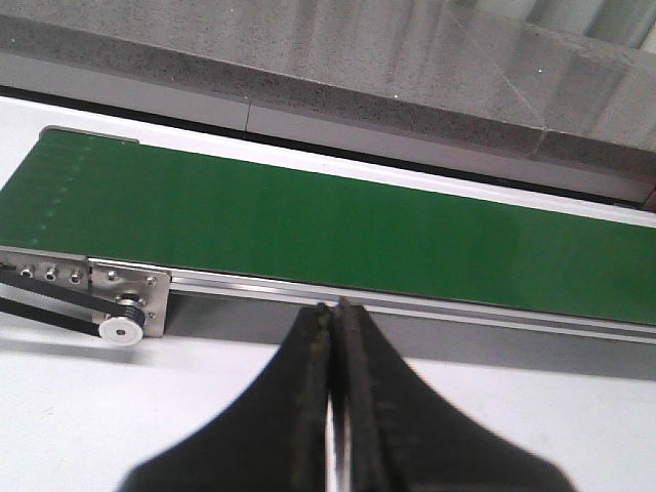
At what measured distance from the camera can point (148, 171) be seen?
0.421 metres

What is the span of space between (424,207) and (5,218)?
1.110ft

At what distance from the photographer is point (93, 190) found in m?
0.387

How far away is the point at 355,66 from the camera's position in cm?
66.8

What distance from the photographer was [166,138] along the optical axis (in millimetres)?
595

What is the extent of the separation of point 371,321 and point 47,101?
2.033 ft

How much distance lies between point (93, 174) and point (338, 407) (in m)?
0.362

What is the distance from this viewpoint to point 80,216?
360 mm

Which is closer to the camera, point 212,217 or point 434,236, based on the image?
point 212,217

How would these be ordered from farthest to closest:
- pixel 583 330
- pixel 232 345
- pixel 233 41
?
pixel 233 41, pixel 583 330, pixel 232 345

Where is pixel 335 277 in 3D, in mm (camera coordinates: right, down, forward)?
(5, 40, 375)

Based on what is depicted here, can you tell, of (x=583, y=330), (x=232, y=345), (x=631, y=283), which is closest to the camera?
(x=232, y=345)

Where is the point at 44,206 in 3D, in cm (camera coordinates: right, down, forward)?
(-20.2, -1.2, 36.0)

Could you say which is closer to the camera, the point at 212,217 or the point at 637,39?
the point at 212,217

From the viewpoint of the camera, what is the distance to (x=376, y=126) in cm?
63.5

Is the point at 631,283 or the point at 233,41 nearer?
the point at 631,283

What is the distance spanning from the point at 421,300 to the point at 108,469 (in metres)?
0.235

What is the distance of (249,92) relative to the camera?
599 mm

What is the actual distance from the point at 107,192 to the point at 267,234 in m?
0.126

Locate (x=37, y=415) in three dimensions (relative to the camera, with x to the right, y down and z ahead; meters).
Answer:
(-0.182, 0.120, 0.316)

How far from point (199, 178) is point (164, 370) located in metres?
0.159

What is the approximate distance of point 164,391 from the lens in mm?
349

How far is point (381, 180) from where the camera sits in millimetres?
637
